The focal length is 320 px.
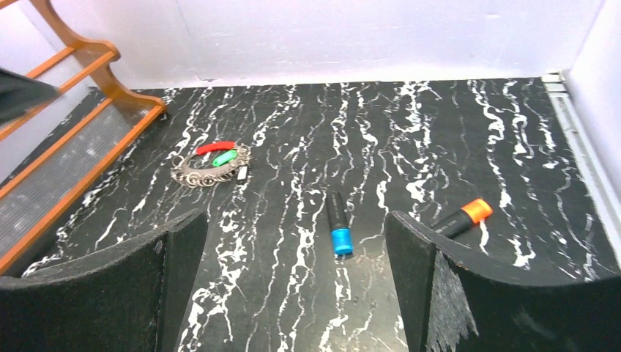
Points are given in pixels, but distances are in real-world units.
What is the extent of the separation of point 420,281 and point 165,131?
0.711m

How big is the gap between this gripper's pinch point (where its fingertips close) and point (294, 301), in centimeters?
30.6

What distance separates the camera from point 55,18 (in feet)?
2.024

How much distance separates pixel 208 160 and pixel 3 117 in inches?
13.18

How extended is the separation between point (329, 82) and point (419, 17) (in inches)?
8.70

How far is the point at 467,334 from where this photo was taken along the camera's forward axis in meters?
0.074

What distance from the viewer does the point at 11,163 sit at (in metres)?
0.716

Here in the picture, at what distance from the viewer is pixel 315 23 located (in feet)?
2.101

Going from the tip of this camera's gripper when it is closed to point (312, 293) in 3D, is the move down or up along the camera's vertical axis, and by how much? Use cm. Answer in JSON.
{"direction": "down", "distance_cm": 13.4}

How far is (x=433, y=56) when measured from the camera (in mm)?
645

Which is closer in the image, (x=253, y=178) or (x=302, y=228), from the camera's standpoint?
(x=302, y=228)

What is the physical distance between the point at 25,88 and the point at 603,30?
2.668 feet

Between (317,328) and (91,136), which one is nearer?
(317,328)

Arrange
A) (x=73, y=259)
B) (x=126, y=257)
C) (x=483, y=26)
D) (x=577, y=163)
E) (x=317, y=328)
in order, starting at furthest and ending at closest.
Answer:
(x=483, y=26), (x=73, y=259), (x=577, y=163), (x=317, y=328), (x=126, y=257)

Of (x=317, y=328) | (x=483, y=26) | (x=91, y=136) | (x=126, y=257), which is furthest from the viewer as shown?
(x=91, y=136)

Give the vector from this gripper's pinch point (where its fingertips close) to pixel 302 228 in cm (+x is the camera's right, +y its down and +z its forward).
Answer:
(-0.6, 5.8, 33.8)

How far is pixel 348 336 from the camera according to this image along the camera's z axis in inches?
15.02

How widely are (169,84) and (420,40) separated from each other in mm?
618

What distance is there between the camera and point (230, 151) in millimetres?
617

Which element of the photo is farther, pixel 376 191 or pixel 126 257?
pixel 376 191

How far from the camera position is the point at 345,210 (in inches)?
19.46

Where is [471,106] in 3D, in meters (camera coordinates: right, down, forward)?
(0.301, -0.136, 0.592)

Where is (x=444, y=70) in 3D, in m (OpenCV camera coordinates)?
(0.277, -0.226, 0.658)

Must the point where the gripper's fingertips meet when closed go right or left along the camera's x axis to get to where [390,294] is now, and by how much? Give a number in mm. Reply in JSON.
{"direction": "right", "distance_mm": 110}

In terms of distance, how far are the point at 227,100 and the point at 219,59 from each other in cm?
10.6

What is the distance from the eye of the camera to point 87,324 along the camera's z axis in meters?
0.068

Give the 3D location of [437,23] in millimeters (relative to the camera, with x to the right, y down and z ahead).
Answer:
(239, -295, 595)
